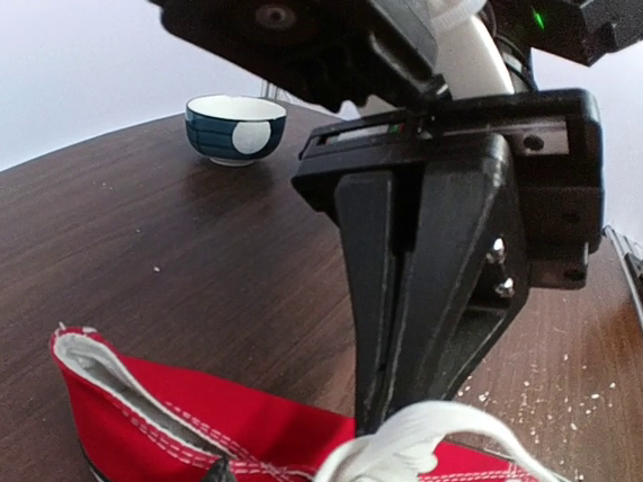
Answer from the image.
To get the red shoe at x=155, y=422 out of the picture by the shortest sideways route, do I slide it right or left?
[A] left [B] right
[A]
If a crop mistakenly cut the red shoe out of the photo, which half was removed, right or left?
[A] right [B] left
[B]
